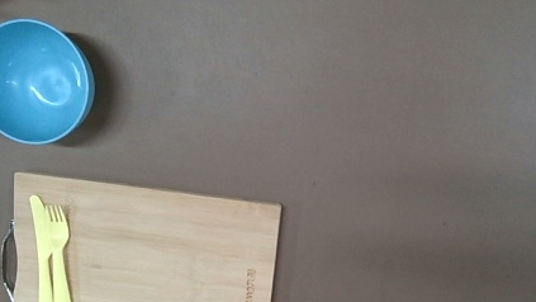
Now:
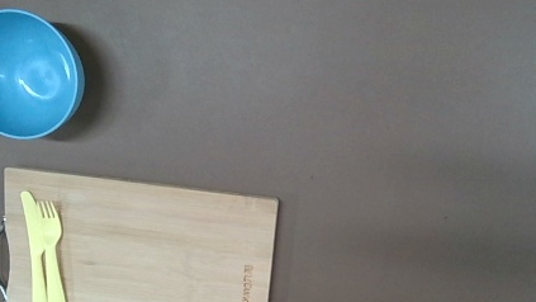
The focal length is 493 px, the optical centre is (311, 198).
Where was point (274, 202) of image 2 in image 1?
[277, 207]
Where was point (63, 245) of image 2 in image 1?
[71, 248]
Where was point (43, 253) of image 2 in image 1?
[51, 256]
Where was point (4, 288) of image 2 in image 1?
[11, 291]
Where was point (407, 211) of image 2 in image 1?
[407, 217]
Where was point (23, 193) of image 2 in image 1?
[32, 197]
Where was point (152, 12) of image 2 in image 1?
[161, 22]
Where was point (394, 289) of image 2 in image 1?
[394, 294]
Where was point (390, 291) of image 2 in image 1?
[390, 295]
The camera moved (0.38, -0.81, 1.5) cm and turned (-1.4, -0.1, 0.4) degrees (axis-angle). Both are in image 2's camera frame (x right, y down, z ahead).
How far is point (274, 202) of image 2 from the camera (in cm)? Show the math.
Match in image 1: (277, 207)
Lens distortion: small
Without the rotation = (277, 207) rotated by (1.4, 0.1, -0.4) degrees = (278, 195)
Disparity in y = 195 - 202 = -7 px, too small to triangulate
Depth by eye ≈ 57.9 cm
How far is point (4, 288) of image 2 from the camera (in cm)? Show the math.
Match in image 1: (11, 291)
Lens distortion: small
Without the rotation = (11, 291) rotated by (1.4, 0.1, -0.4) degrees = (14, 281)
Disparity in x = 14 - 4 = 10 px
Pixels from centre = 14 - 311 = -297 px
Depth = (focal length · move right - pixels from centre · move ahead) / disparity = (493 · 0.38 - (-297) · 1.5) / 10 = (187.34 - (-445.5)) / 10 = 632.84 / 10 = 63.3 cm
